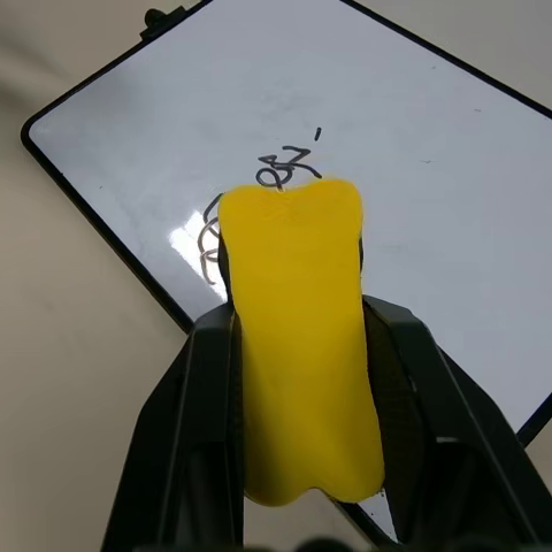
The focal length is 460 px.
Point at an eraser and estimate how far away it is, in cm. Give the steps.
Pixel: (299, 346)
Endpoints: (288, 189), (313, 487)
Size in the image = √((313 − 288)² + (487 − 189)²) = 299 px
True size ≈ 5.9 cm
Depth = focal length × true size ÷ size in the image = 460 × 5.9 ÷ 299 = 9.1 cm
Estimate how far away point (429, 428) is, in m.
0.062
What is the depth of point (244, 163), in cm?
21.0
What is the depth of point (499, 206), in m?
0.184
